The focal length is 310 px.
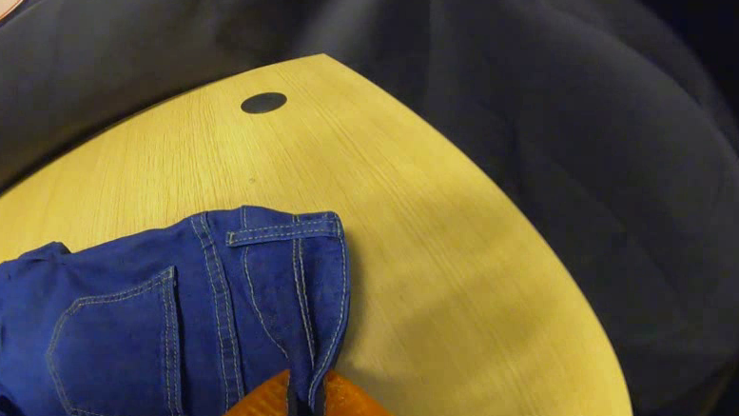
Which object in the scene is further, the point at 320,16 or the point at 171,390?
the point at 320,16

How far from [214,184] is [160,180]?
0.224ft

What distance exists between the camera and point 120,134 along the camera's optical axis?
308mm

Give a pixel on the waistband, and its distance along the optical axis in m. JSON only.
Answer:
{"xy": [326, 297], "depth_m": 0.168}

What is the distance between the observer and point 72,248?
7.64 inches

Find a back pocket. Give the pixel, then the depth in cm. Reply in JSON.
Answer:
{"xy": [117, 354], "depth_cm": 12.4}

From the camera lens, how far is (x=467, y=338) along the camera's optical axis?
17.7 cm

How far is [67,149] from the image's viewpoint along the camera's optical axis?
29.6 cm

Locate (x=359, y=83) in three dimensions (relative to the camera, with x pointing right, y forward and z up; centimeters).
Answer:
(-0.5, 37.9, 19.0)

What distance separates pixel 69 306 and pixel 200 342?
130 mm

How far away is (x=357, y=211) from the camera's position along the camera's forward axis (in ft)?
0.779

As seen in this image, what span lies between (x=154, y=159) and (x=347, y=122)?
22.0cm

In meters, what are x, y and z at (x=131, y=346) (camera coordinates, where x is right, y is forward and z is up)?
(-0.150, 0.131, -0.098)

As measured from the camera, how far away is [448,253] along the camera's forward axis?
217mm

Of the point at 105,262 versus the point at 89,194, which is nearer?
the point at 105,262

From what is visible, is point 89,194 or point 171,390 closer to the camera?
point 171,390

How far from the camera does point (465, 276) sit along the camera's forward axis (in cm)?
20.6

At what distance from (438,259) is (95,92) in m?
0.468

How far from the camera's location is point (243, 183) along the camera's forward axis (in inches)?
10.02
